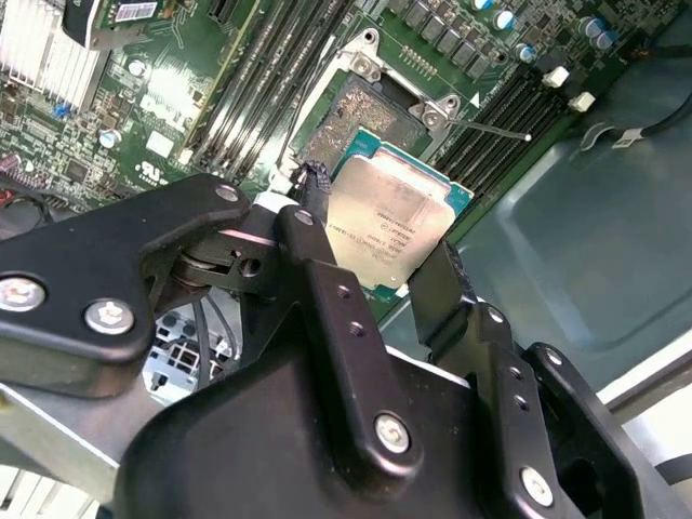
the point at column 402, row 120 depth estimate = 24 cm
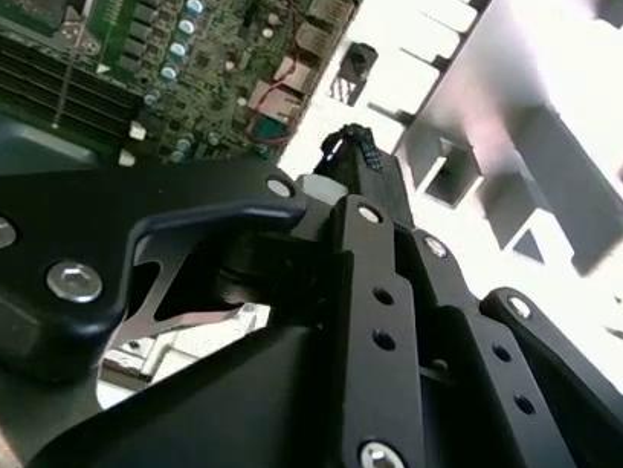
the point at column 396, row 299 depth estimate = 10 cm
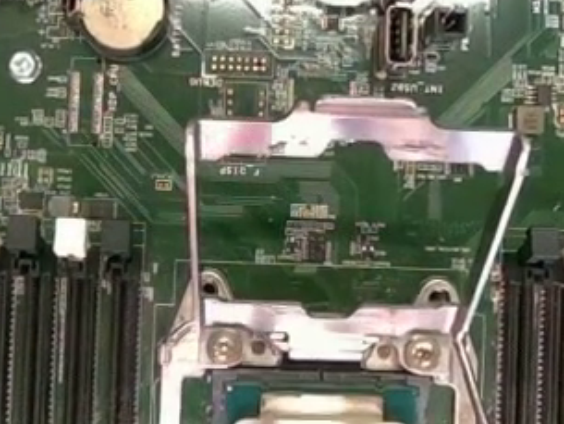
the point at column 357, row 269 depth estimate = 18 cm
